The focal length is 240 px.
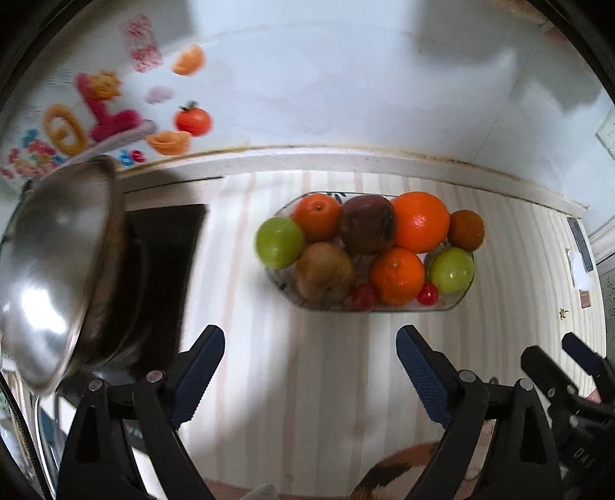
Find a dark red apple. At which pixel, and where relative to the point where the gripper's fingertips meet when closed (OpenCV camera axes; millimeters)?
(367, 224), offset (59, -72, 102)

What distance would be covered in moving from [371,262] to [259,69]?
266mm

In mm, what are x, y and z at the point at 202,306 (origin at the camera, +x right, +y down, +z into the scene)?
(-145, 61, 292)

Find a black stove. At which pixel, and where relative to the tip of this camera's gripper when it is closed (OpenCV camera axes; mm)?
(165, 269), offset (-217, -22, 176)

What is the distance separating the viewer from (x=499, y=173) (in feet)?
1.036

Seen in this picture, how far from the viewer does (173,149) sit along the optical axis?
1.035 ft

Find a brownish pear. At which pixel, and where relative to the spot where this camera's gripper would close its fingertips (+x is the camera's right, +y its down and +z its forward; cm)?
(325, 273), offset (1.6, -2.2, 10.9)

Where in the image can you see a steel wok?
(54, 269)

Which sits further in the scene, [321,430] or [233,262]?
[233,262]

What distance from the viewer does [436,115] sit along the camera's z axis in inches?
9.68

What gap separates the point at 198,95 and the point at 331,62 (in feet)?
0.567

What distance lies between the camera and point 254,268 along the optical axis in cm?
30.8

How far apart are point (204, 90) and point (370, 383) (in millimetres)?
425

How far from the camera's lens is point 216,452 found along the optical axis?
0.223 metres

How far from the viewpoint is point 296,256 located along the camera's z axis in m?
0.257

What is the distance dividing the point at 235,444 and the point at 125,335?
7.83 inches

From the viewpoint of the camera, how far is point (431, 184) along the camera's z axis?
0.348 m

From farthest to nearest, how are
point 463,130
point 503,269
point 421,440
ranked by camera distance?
point 503,269 → point 463,130 → point 421,440

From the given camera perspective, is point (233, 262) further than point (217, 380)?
Yes

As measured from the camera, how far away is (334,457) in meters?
0.223

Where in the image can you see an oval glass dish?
[446,302]

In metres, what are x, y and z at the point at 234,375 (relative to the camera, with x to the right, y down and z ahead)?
(-0.095, 0.144, 0.262)
